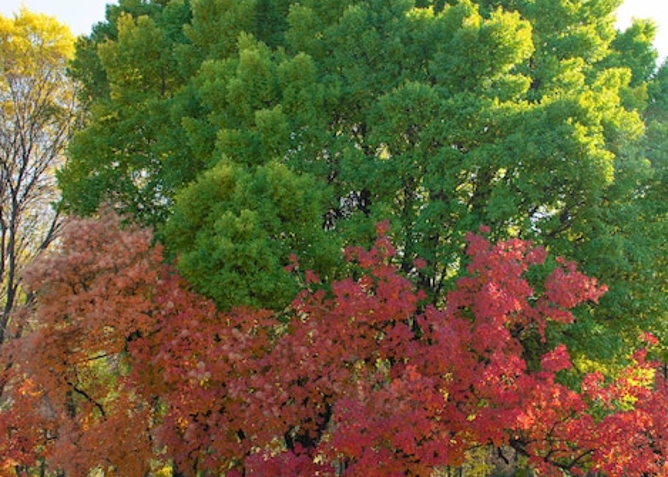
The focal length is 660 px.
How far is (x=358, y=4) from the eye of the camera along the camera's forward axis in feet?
54.4

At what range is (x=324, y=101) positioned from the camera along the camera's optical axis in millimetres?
16071

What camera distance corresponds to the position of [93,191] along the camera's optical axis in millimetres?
17904

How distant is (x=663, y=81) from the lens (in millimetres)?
20664

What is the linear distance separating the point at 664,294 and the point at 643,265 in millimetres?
1932

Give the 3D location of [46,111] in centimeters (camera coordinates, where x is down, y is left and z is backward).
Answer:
(-468, 1059, -2508)

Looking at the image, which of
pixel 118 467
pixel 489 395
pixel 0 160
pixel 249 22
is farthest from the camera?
pixel 0 160

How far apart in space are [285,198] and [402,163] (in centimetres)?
286

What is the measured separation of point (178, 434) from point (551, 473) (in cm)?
768

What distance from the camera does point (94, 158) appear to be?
60.7 ft

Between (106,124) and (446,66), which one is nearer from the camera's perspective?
(446,66)

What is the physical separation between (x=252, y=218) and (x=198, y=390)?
11.9ft

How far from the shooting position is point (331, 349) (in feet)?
42.2

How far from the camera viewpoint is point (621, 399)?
584 inches

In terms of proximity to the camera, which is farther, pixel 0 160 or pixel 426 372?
pixel 0 160

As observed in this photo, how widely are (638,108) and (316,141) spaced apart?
9381mm

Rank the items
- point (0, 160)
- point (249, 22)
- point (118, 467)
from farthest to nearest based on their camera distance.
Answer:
point (0, 160) → point (249, 22) → point (118, 467)

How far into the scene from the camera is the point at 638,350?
1513 centimetres

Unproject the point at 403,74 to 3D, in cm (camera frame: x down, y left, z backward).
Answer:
(-390, -167, -1564)

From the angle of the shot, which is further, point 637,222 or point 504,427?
point 637,222

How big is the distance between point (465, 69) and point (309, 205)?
4.77 metres

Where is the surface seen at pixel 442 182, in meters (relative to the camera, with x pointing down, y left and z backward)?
(-1.24, -2.41, -14.57)

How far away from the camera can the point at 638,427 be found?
493 inches
